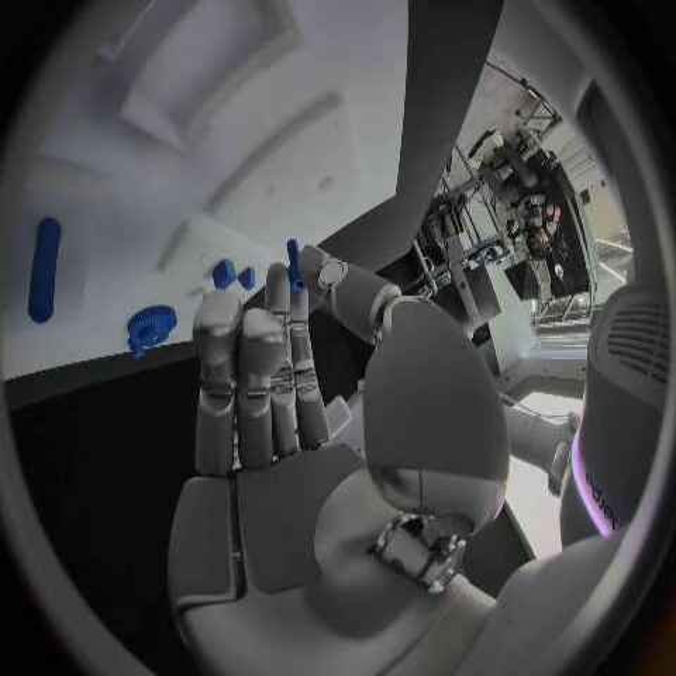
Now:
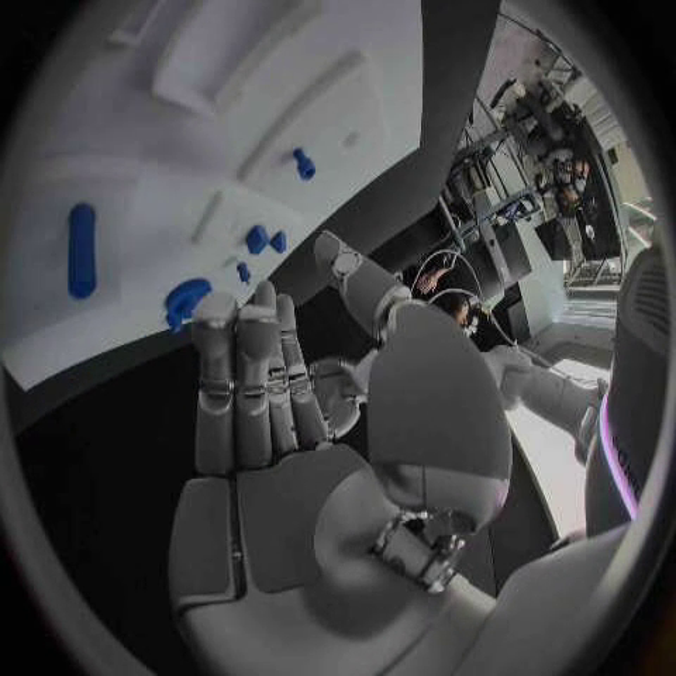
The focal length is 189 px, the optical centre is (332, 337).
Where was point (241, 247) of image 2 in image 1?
[207, 280]
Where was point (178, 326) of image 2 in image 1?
[140, 350]
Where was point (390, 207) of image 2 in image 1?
[364, 250]
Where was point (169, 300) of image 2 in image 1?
[131, 325]
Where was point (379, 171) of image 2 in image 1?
[354, 215]
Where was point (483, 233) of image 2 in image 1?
[455, 276]
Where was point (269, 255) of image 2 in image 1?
[238, 290]
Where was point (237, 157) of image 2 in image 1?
[206, 190]
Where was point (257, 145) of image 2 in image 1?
[227, 180]
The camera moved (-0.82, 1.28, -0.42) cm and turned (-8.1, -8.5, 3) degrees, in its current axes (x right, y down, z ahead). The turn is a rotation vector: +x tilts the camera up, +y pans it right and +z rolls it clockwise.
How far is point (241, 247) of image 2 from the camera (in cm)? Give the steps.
Match in image 1: (207, 280)
Lens distortion: too large to triangulate
Estimated depth ≈ 20.1 cm
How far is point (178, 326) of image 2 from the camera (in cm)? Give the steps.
Match in image 1: (140, 350)
Lens distortion: too large to triangulate
Estimated depth ≈ 20.8 cm
